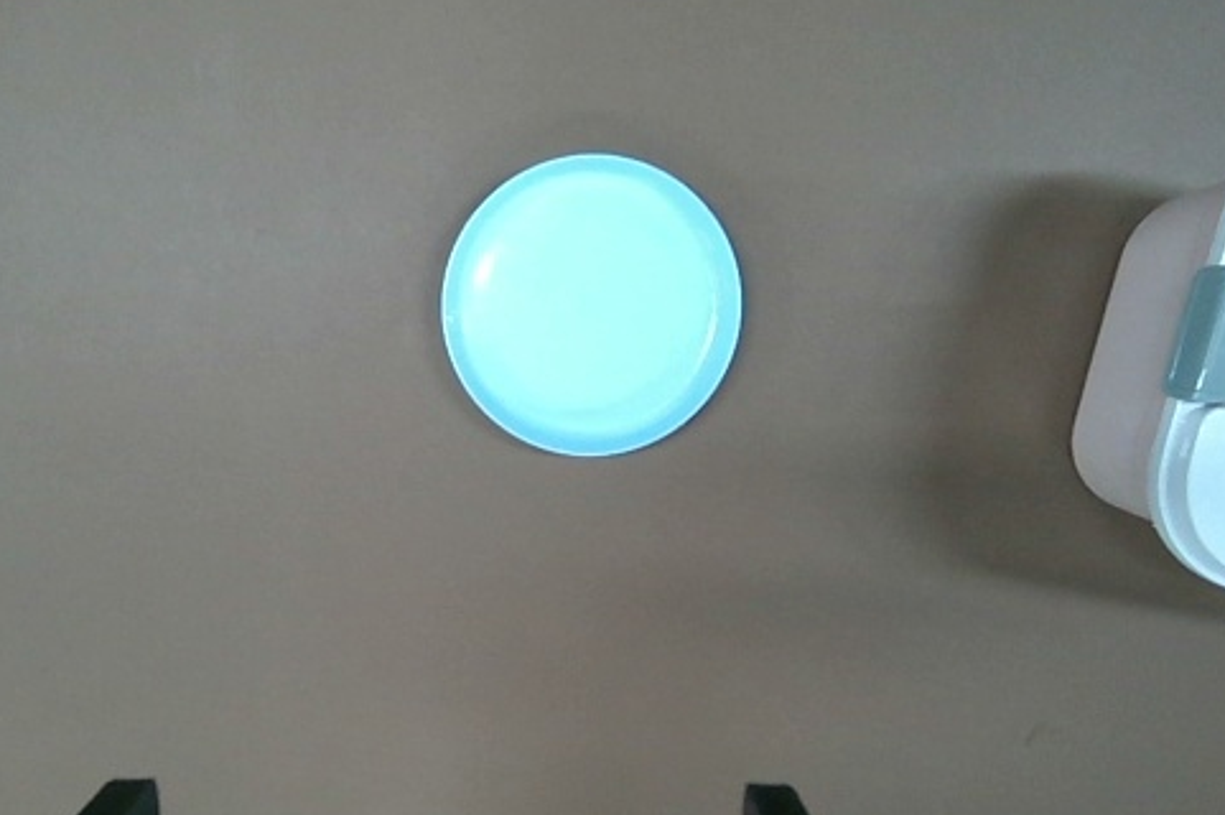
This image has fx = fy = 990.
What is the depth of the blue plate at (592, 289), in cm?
61.1
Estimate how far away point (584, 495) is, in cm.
65.0
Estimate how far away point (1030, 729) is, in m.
0.66
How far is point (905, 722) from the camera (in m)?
0.66
